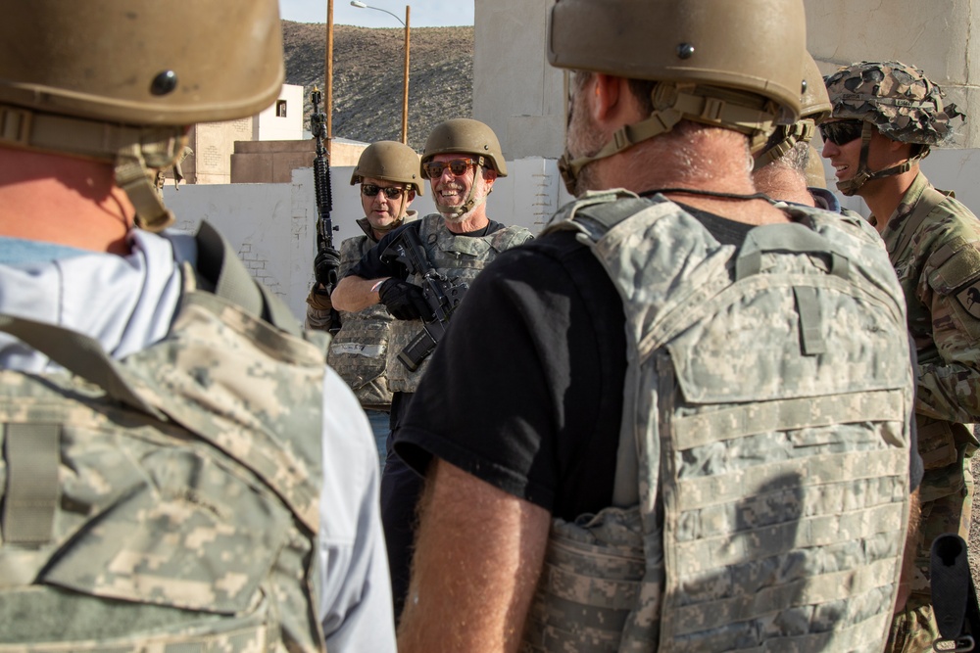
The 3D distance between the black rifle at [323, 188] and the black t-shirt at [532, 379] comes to 9 feet.
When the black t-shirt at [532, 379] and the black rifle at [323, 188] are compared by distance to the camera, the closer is the black t-shirt.
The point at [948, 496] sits 8 feet from the camera.
